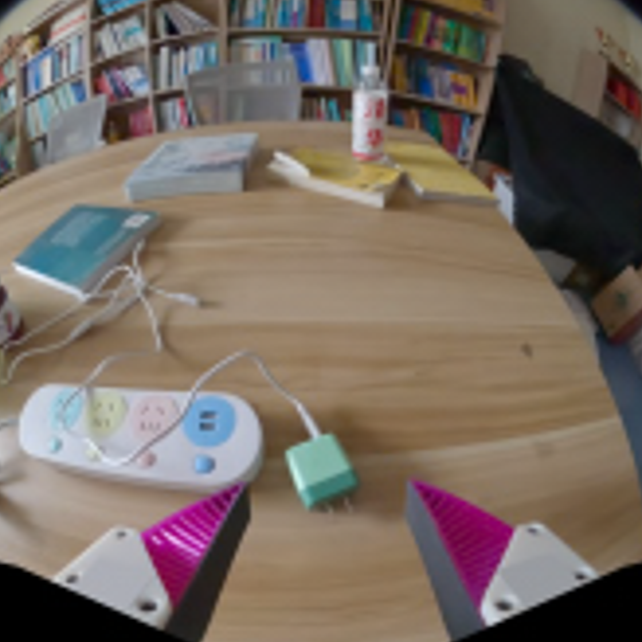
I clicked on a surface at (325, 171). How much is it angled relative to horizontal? 1 deg
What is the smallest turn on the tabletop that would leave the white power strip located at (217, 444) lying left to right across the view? 2 deg
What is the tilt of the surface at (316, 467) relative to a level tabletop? 10 deg
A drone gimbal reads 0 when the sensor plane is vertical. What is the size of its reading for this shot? 48 deg
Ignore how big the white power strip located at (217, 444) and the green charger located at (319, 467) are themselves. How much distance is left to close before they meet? 1.7 centimeters
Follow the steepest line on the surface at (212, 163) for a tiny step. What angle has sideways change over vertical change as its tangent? 87 deg
